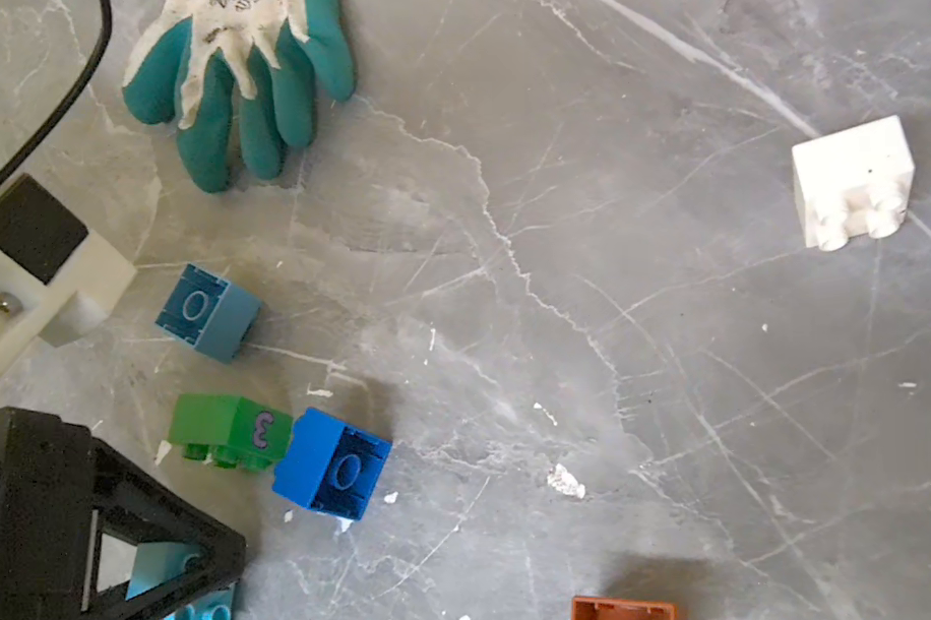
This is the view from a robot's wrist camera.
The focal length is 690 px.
- How wide do my fingers need to spread to hold the blue brick at column 331, row 470, in cm?
= 3.7
